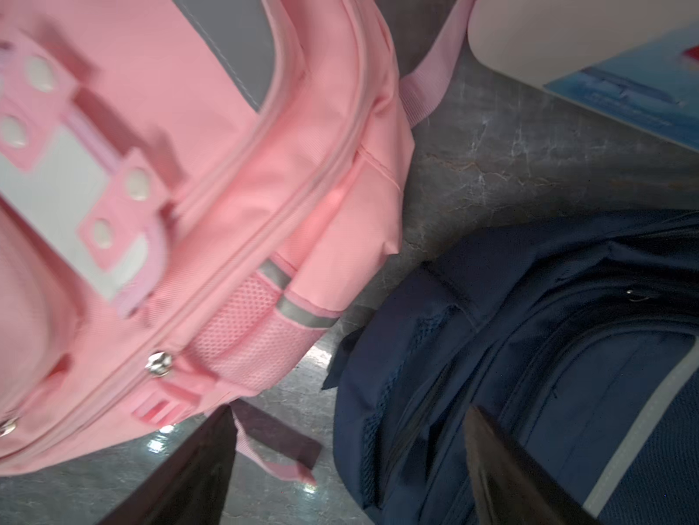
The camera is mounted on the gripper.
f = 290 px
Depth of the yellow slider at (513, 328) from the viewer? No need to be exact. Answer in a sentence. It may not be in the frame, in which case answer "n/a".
n/a
